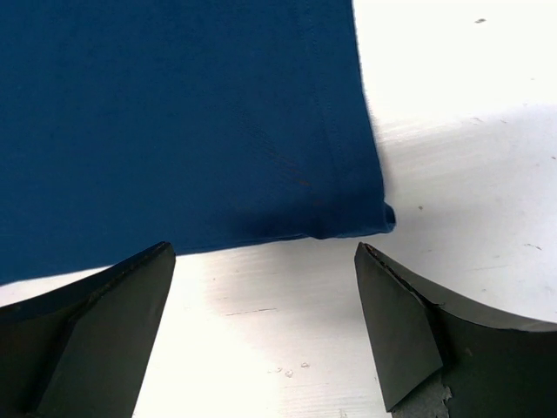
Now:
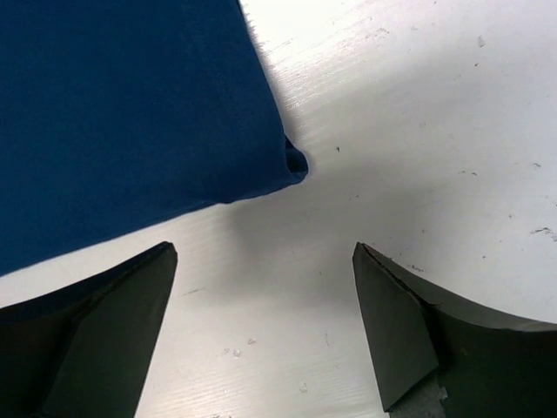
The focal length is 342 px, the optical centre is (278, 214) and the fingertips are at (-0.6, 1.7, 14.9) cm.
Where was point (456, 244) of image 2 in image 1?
[513, 307]
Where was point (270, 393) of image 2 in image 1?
out of view
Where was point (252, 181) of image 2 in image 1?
[347, 223]
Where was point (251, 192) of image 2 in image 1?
[345, 233]
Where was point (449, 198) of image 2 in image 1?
[512, 266]
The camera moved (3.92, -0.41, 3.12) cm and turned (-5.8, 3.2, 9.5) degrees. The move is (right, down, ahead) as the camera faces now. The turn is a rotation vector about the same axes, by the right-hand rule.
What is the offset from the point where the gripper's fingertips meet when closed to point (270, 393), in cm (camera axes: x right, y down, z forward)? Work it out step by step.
In image 1: out of view, so can't triangulate
Depth ≈ 24.1 cm
Right of the camera = (x − centre x) × depth / focal length = (270 − 278) × 24.1 / 342 = -0.6 cm
Down from the camera = (y − centre y) × depth / focal length = (393 − 214) × 24.1 / 342 = 12.6 cm
Offset = (right, down, depth) − fingertips = (-0.6, 12.6, 24.1) − (-0.6, 1.7, 14.9) = (0.0, 10.9, 9.2) cm
Between the fingers? no
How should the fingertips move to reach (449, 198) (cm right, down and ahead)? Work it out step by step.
In image 1: (512, 266)
Lens distortion: small, but the point shifts too little to triangulate reliably
Depth ≈ 17.3 cm
Right of the camera = (x − centre x) × depth / focal length = (449 − 278) × 17.3 / 342 = 8.7 cm
Down from the camera = (y − centre y) × depth / focal length = (198 − 214) × 17.3 / 342 = -0.8 cm
Offset = (right, down, depth) − fingertips = (8.7, -0.8, 17.3) − (-0.6, 1.7, 14.9) = (9.3, -2.5, 2.4) cm
Between the fingers? no
